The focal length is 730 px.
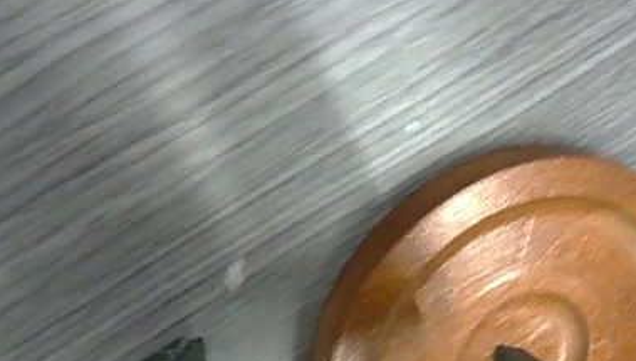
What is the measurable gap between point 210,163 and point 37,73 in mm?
34

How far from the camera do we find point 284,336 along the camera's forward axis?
15.8 centimetres

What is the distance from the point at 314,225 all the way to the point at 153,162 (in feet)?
0.117

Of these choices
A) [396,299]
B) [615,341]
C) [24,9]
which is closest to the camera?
[24,9]

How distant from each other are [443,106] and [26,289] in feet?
0.300

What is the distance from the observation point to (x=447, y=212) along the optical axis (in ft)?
0.510

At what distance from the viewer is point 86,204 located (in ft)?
0.450

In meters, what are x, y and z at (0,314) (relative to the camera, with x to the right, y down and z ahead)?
(-0.059, 0.025, 0.137)

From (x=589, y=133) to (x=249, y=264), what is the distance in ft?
0.285

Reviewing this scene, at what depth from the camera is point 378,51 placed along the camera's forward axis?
149 mm

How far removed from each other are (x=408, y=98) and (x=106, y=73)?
6.0 cm

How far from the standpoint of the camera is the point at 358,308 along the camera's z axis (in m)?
0.154

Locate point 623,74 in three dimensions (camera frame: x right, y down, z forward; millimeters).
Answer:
(72, -25, 171)

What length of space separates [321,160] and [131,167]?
1.48 inches

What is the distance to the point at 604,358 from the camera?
0.598 ft

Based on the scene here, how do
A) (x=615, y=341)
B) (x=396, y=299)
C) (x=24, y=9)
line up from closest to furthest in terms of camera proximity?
1. (x=24, y=9)
2. (x=396, y=299)
3. (x=615, y=341)

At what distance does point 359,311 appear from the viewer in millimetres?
154

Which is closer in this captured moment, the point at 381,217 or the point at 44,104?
the point at 44,104

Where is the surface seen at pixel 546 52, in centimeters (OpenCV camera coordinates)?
(5.1, -2.8, 16.2)

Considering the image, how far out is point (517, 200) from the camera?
16.0 centimetres

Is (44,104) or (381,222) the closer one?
(44,104)

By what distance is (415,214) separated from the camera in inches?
6.14

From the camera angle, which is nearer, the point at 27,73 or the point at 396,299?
the point at 27,73
